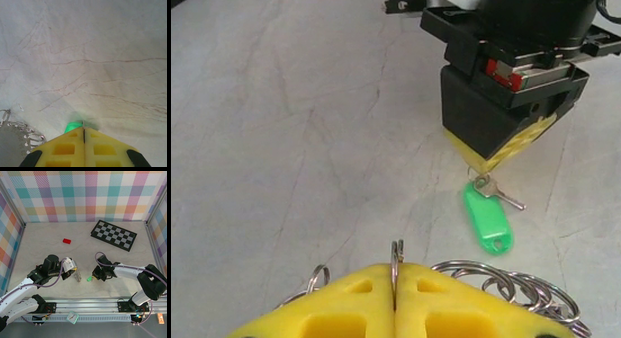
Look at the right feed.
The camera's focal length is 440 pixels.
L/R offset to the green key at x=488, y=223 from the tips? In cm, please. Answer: 6.0 cm to the right
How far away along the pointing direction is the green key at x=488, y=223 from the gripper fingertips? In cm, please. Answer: 15.2 cm
